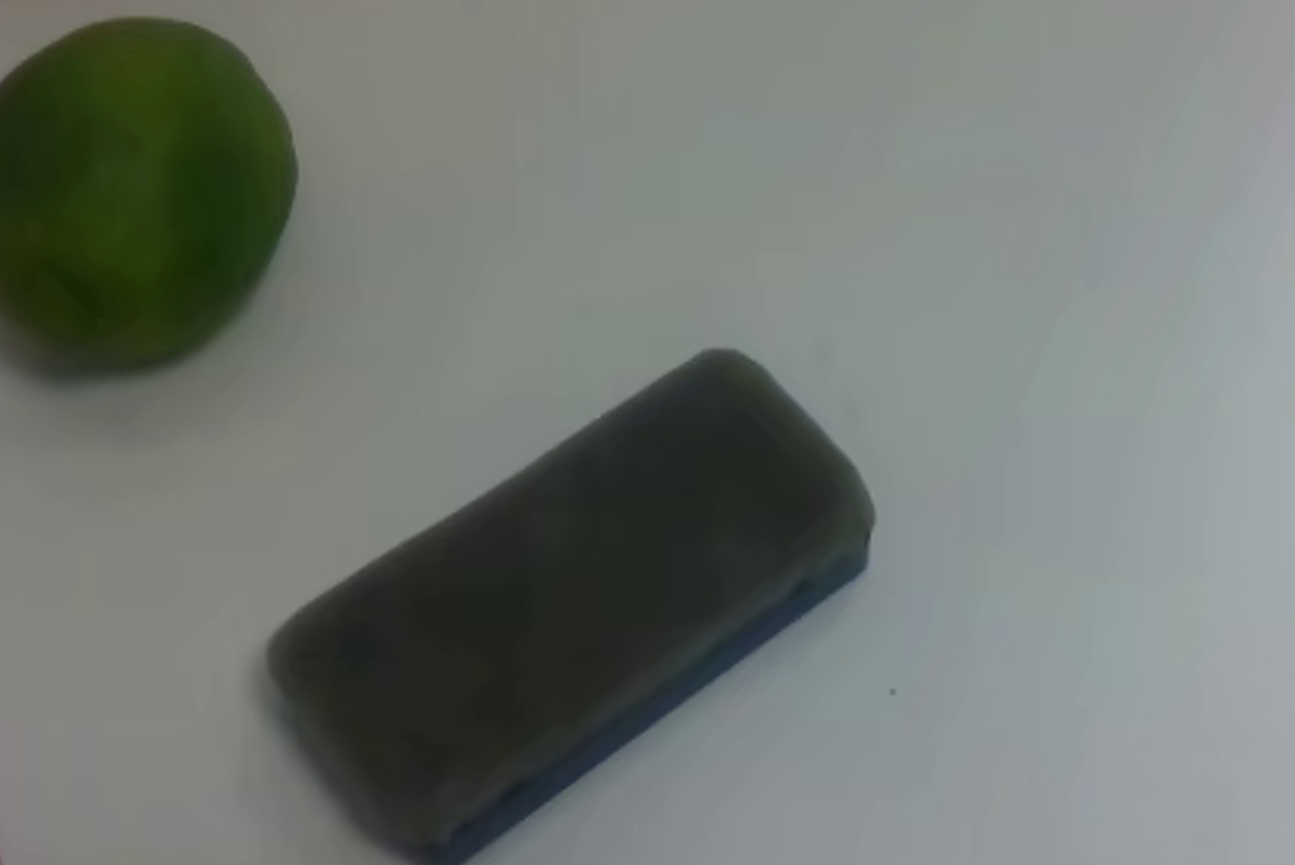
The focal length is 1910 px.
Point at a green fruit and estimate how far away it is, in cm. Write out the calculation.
Pixel: (124, 180)
Endpoints: (23, 325), (229, 43)
Apparent size = sqrt((229 - 23)**2 + (325 - 43)**2) = 349 px
Physical size ~ 6.2 cm
Depth = focal length * physical size / apparent size = 1910 * 6.2 / 349 = 33.9 cm
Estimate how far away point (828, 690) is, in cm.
33.2
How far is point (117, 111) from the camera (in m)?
0.331
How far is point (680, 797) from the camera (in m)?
0.321
